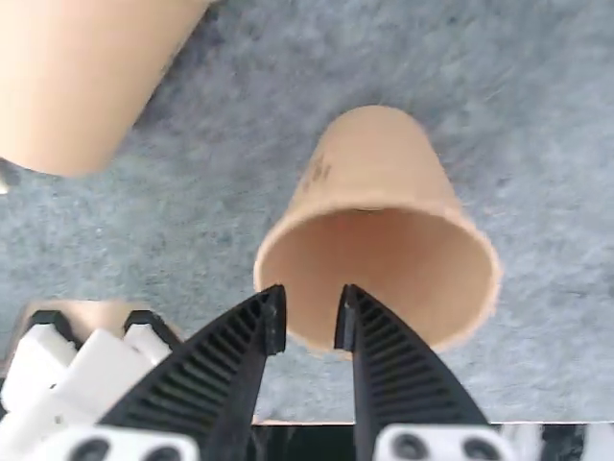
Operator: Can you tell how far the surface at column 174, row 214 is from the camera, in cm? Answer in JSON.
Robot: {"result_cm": 23.3}
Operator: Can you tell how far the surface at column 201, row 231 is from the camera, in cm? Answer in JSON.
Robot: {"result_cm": 23.8}
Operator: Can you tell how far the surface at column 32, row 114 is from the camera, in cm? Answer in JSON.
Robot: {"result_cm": 15.0}
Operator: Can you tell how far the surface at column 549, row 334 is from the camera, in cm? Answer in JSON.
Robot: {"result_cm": 26.4}
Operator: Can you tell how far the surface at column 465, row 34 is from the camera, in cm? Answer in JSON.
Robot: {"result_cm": 18.8}
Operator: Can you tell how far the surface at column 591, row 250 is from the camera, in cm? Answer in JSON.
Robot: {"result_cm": 23.8}
